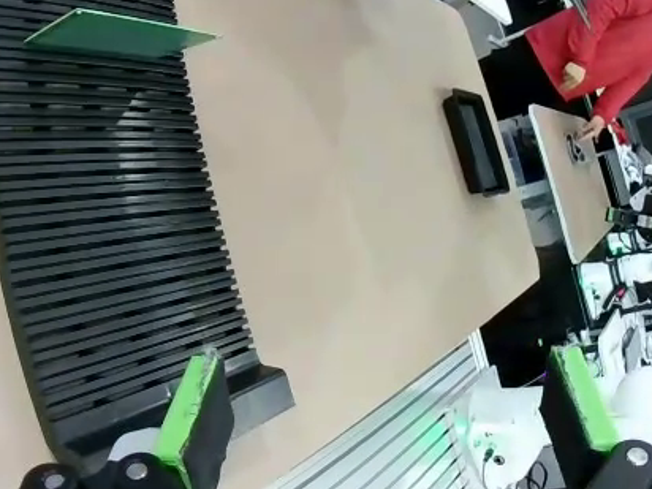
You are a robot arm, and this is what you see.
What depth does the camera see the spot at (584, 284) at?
74.2 in from the camera.
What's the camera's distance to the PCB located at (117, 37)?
Somewhere near 14.0 in.
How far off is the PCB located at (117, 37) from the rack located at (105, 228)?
Around 5.1 in, point to point.
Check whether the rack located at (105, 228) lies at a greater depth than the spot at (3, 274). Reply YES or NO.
YES
